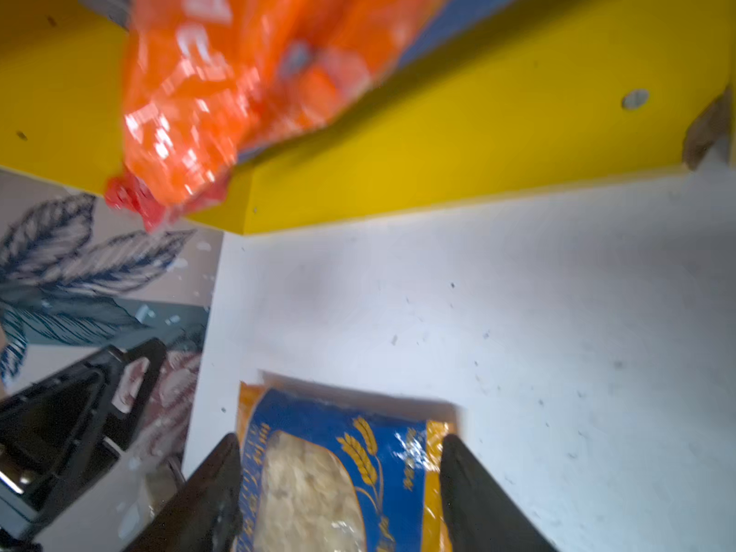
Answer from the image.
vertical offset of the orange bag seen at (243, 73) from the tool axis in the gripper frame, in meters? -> Shift 0.100 meters up.
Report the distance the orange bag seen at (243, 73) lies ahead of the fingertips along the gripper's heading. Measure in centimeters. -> It's 9.7 centimeters.
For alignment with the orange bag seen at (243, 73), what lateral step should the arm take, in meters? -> Around 0.045 meters to the left.
